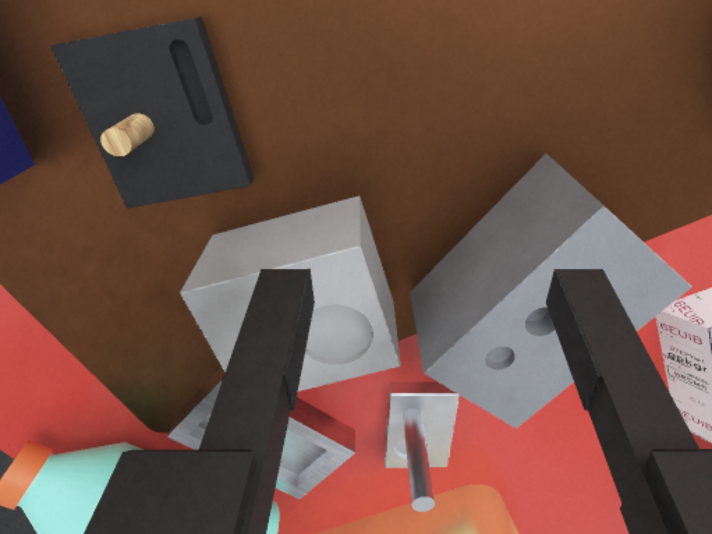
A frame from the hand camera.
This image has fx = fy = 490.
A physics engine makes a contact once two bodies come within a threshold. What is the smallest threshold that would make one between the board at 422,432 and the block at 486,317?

~1.3 inches

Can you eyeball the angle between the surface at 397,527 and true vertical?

~0 degrees

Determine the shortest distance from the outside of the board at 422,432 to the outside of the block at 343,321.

~2.2 inches

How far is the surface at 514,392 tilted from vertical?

~90 degrees

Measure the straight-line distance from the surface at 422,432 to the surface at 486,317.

~4.4 inches

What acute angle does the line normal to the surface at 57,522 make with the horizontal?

~52 degrees

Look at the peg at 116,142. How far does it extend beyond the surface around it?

~0.9 inches

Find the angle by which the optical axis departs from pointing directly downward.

~31 degrees

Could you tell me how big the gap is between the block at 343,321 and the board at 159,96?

~0.8 inches

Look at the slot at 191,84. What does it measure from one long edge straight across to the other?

~0.3 inches

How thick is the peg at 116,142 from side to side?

~0.4 inches

